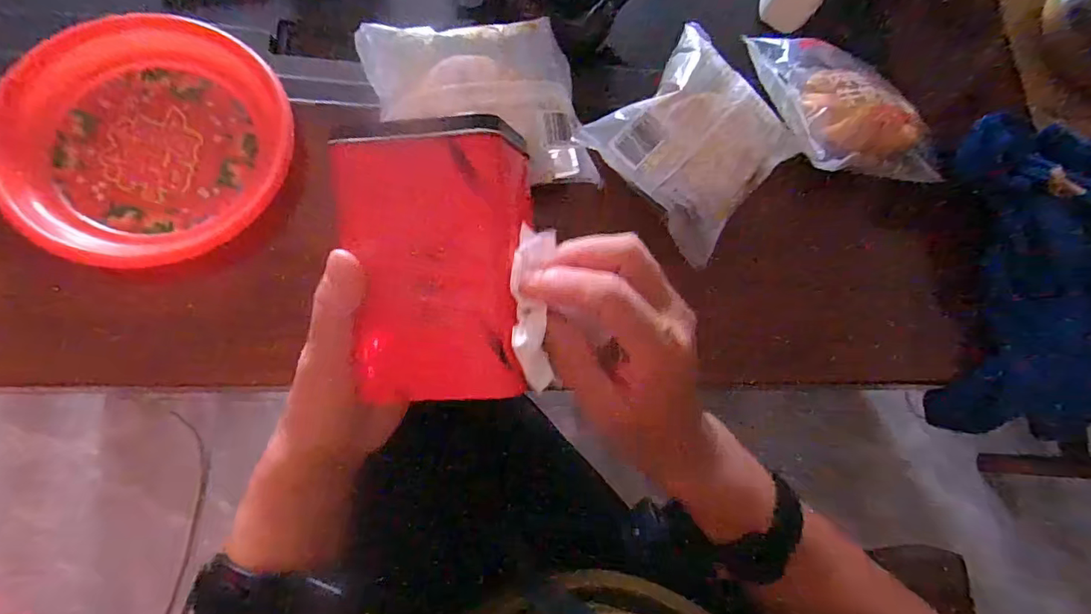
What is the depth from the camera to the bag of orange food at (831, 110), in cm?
38.6
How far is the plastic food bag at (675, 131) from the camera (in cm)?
36.0
